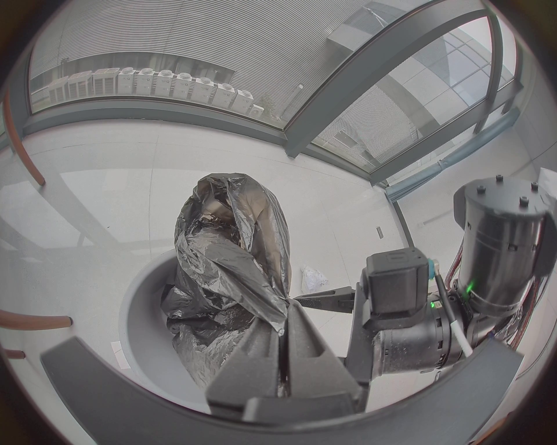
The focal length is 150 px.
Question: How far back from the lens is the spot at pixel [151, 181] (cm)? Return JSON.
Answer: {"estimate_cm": 36.0}

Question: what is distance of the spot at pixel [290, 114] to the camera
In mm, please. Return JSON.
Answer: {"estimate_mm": 710}

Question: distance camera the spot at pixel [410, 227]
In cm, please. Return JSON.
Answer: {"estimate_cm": 219.9}

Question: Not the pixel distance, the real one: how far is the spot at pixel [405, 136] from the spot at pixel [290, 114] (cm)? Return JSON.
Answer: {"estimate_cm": 124.2}

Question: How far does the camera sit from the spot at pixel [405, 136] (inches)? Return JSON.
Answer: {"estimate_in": 42.0}

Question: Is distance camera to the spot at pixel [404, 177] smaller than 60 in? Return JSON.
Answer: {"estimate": false}

